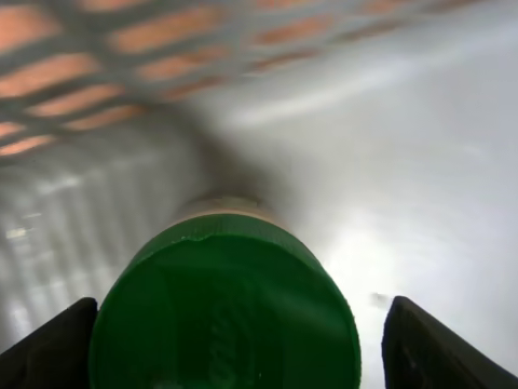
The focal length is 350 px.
Input: The round green lid at pixel (225, 308) closer than 1 centimeter to the fingertips? True or false?
Output: false
